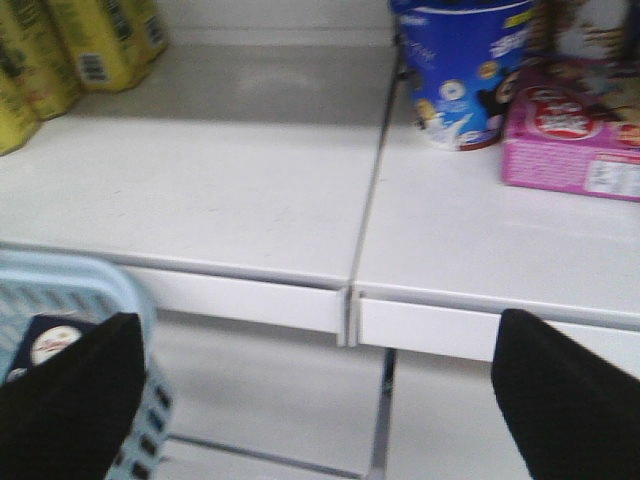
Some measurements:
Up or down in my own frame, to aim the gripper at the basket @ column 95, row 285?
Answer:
It's down.
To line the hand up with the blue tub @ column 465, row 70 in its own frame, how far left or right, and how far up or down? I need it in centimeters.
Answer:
Move 9.4 centimeters right and 5.0 centimeters up.
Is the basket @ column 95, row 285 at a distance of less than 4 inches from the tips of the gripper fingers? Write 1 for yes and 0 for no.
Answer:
0
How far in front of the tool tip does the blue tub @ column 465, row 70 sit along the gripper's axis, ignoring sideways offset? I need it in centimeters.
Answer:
Around 22.6 centimeters forward.
